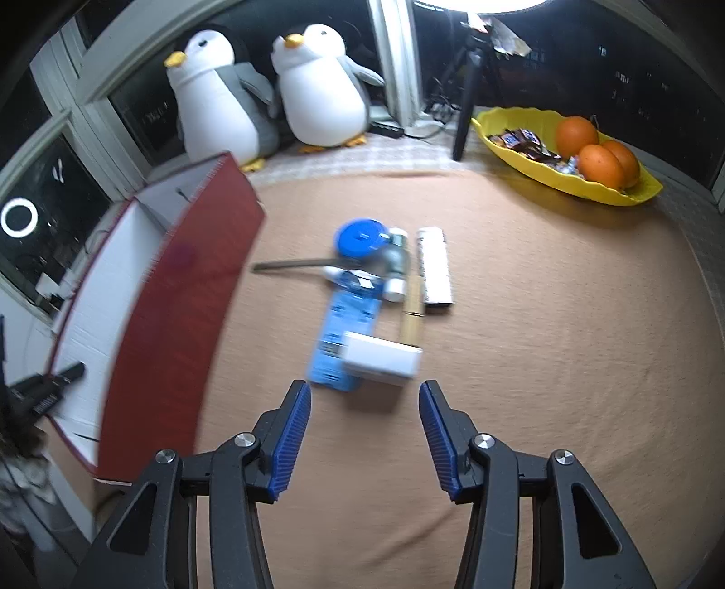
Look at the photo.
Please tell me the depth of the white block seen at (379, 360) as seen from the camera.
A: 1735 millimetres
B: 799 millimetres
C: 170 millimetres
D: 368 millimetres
C: 170 millimetres
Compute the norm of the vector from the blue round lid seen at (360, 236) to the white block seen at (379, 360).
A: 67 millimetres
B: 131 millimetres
B: 131 millimetres
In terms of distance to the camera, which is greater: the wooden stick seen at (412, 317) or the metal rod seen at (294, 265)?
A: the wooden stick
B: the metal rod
B: the metal rod
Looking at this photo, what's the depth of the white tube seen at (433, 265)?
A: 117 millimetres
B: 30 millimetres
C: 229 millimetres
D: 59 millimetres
C: 229 millimetres
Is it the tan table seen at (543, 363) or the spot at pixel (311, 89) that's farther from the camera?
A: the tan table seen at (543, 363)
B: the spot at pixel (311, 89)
B: the spot at pixel (311, 89)
